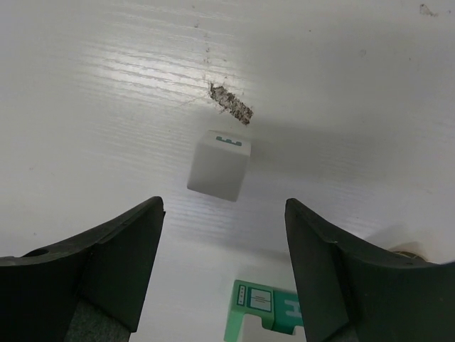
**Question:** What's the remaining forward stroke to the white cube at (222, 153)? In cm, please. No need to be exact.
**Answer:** 2 cm.

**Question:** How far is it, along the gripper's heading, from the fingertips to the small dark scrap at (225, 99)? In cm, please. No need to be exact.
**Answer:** 6 cm.

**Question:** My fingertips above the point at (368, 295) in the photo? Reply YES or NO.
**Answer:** YES.

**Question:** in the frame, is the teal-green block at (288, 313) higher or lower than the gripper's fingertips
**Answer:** Lower.

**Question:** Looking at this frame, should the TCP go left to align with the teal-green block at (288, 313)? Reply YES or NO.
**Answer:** NO.

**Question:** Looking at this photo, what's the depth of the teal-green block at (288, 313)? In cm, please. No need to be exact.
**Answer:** 19 cm.

